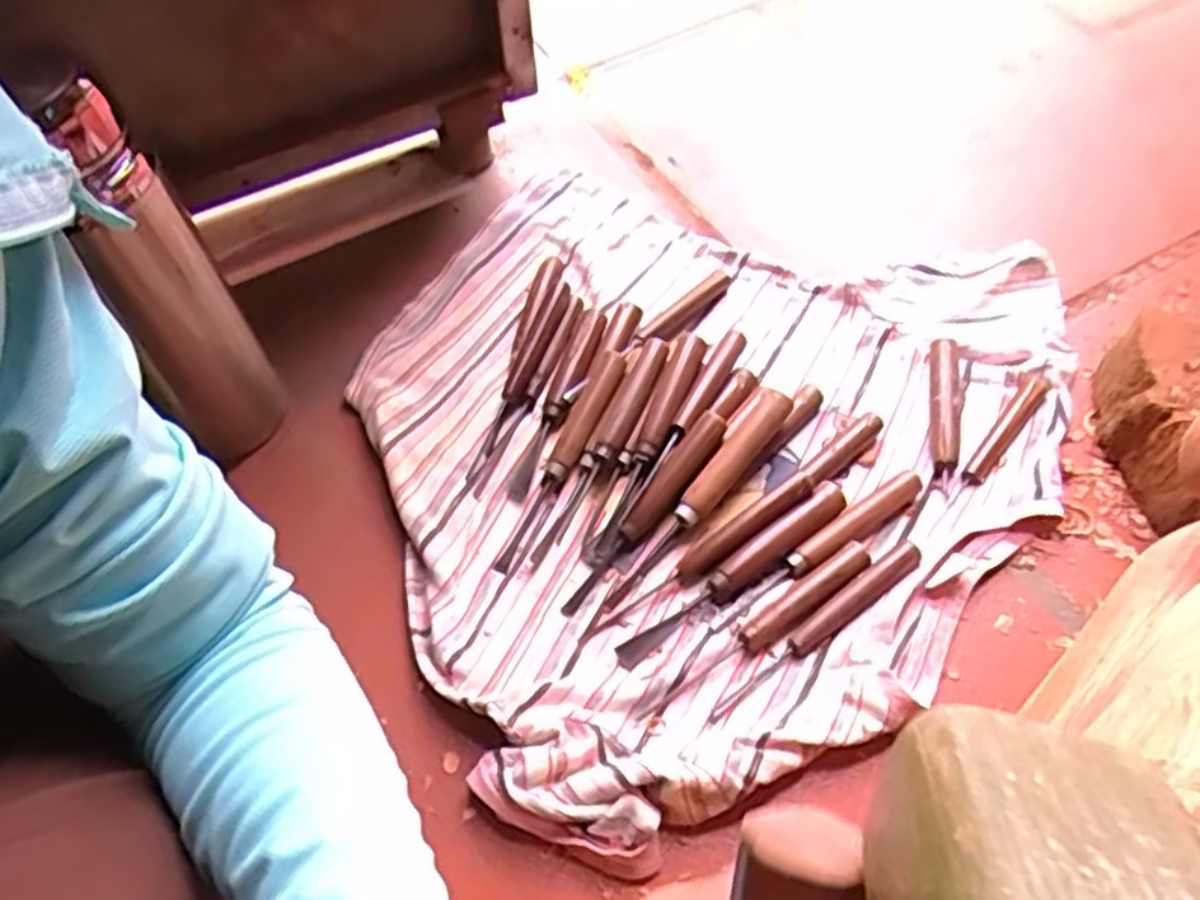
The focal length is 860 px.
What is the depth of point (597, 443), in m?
0.600
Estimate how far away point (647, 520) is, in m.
0.566
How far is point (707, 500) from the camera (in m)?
0.577
